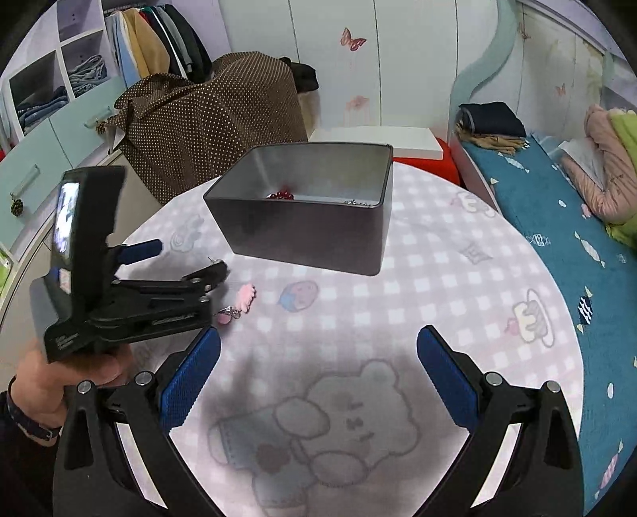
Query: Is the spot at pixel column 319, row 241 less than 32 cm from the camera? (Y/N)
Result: Y
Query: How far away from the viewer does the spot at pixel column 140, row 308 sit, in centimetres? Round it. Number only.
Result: 11
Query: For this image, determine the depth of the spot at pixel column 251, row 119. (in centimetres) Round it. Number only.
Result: 62
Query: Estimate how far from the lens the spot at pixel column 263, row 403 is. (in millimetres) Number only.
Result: 138
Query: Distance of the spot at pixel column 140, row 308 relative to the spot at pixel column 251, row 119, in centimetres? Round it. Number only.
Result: 68
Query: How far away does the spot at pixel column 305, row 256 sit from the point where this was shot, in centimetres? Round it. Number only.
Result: 20
